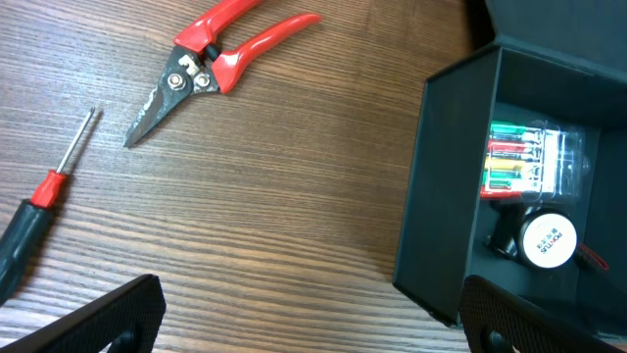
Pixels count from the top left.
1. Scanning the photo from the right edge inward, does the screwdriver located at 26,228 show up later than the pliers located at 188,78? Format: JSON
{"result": "yes"}
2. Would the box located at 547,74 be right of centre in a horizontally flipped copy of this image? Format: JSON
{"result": "no"}
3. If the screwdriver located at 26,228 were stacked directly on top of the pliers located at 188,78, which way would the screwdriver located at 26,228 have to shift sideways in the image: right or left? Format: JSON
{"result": "right"}
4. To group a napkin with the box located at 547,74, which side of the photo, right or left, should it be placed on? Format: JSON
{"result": "right"}
